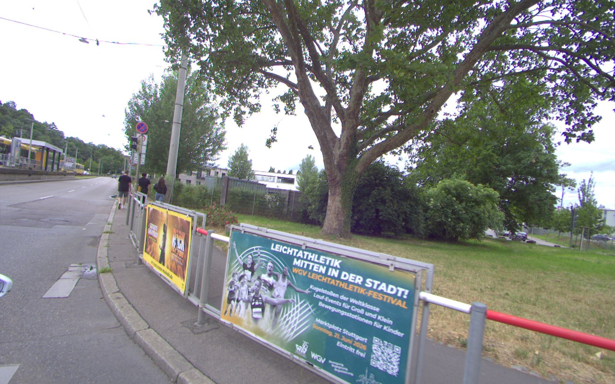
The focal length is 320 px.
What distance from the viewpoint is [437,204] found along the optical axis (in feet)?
62.9

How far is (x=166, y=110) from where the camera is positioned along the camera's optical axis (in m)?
25.4

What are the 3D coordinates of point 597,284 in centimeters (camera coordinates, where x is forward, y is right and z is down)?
(943, 860, 239)

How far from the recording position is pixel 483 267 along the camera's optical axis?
33.1 feet

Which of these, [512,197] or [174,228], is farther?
[512,197]

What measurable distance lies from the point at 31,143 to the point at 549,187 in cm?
5071

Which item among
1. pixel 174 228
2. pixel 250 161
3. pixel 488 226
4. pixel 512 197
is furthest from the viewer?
pixel 250 161

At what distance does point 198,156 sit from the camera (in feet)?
90.9

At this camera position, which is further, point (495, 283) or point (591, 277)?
point (591, 277)

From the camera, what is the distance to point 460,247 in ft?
56.1

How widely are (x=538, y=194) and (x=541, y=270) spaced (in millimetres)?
17673

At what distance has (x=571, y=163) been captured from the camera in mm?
28489

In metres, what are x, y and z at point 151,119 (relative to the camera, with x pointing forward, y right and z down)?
(25.90, -12.93, -6.43)

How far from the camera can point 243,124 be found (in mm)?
18069

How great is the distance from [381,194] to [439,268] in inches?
322

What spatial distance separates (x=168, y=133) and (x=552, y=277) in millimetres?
25712

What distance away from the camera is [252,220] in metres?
18.0

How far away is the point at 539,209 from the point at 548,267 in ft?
47.5

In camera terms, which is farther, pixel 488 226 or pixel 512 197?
pixel 512 197

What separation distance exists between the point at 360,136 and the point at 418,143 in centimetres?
870

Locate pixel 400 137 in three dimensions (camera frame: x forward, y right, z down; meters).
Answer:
(9.98, 2.90, -1.92)

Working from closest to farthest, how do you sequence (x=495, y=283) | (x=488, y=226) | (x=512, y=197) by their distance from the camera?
(x=495, y=283) < (x=488, y=226) < (x=512, y=197)

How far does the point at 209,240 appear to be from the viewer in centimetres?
836
